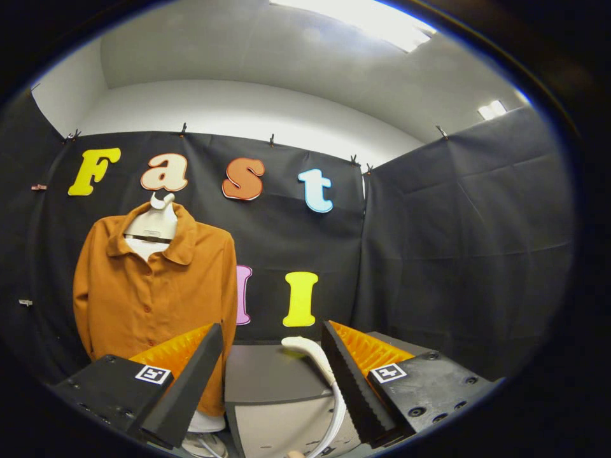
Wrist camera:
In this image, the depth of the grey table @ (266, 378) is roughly 32.8 cm.
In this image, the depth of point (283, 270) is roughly 93.1 cm.
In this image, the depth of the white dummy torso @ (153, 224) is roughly 41.2 cm.
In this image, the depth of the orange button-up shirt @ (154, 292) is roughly 34.5 cm.
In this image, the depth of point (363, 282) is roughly 106.4 cm.
